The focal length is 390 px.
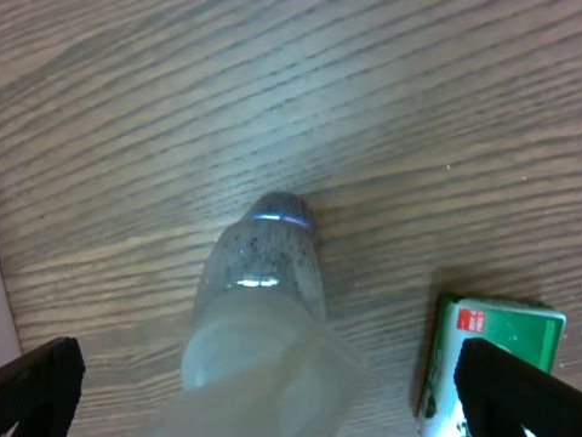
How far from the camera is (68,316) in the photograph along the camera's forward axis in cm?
24.7

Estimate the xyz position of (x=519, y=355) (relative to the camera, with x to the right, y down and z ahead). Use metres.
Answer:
(0.117, 0.070, 0.209)

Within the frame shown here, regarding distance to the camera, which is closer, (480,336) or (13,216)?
(480,336)

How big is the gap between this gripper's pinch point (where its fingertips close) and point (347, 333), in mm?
155

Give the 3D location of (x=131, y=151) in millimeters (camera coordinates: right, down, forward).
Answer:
(-96, -40, 229)

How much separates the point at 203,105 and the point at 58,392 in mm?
175

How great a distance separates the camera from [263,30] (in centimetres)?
21.6

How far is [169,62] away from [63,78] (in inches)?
2.60

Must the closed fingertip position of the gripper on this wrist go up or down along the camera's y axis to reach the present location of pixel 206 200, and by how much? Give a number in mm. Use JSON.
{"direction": "up", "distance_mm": 45}

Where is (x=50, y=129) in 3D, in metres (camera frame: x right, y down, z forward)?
(-0.147, -0.055, 0.229)

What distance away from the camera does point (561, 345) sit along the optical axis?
0.23m

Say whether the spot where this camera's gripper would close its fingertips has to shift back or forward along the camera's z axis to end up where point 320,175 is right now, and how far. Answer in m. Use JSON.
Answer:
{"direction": "forward", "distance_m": 0.132}

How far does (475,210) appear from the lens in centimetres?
22.6

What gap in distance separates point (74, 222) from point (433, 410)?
0.779ft

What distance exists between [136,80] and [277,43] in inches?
3.32

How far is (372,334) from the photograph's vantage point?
239mm

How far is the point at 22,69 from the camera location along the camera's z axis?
8.83 inches

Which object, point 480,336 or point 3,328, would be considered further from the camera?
point 3,328

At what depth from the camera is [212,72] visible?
0.723 feet

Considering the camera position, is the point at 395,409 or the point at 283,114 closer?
the point at 283,114

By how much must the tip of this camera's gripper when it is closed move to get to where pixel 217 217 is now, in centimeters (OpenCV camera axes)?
(-3.7, -3.5, 13.8)

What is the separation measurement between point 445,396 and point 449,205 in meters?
0.10

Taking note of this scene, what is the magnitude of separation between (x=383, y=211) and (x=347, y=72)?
0.08 m

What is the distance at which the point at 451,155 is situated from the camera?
222 mm

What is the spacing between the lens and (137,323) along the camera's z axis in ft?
0.80
